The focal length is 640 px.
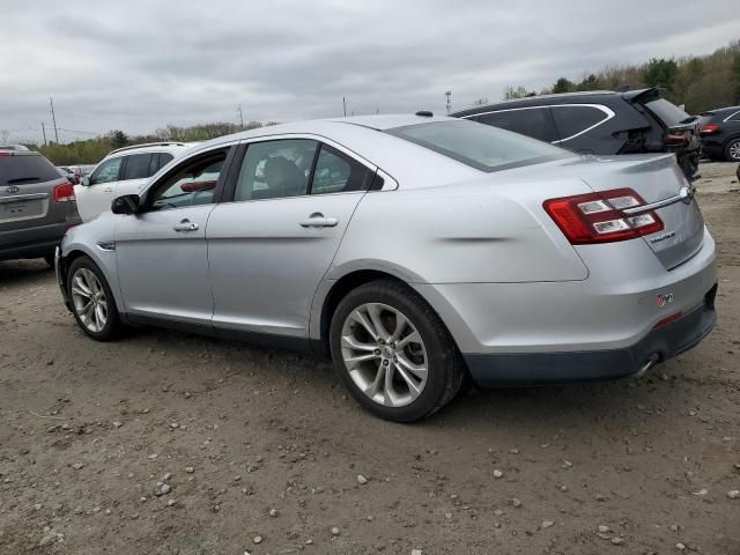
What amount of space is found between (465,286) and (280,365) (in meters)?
1.83

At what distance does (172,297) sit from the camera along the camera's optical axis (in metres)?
4.25

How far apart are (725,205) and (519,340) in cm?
797

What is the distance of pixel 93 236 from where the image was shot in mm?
4859

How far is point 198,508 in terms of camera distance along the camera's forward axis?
8.83 feet

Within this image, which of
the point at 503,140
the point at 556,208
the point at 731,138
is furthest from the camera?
the point at 731,138

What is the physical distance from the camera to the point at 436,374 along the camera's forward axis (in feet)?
9.71

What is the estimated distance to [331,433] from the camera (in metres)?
3.25

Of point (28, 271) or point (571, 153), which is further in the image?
point (28, 271)

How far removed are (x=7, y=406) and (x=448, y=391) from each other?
2758 millimetres

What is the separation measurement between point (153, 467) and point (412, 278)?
1517 millimetres

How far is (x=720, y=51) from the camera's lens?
57812mm

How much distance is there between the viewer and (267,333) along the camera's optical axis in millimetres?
3678

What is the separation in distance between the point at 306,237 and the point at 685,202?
6.08 feet

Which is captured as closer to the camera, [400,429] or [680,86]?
[400,429]

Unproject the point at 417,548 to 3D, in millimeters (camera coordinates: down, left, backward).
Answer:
(982, -174, -2330)

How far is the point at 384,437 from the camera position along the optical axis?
124 inches

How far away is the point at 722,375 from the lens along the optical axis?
11.5 ft

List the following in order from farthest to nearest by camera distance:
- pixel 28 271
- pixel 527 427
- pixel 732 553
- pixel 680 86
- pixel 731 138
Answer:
pixel 680 86 → pixel 731 138 → pixel 28 271 → pixel 527 427 → pixel 732 553

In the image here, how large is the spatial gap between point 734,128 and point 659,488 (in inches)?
664

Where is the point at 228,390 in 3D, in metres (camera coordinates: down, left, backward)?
(0.68, 0.86, -3.90)

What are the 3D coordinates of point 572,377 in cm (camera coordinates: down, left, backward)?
(42, -85, -270)

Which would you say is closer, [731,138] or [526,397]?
[526,397]
